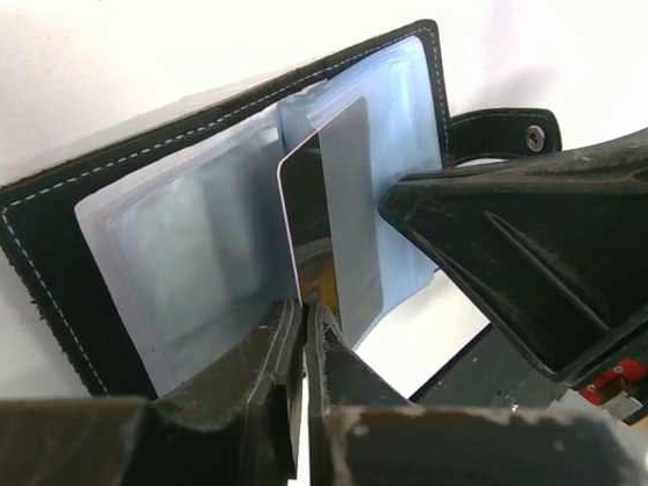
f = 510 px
deeper object, the point at (157, 195) vs the point at (642, 73): the point at (642, 73)
camera-nearest of the point at (497, 307) and the point at (55, 238): the point at (55, 238)
sensor-to-point at (170, 204) distance: 12.8 cm
the point at (576, 261) distance from viewpoint: 14.7 cm
measured depth of the point at (4, 316): 11.2 cm
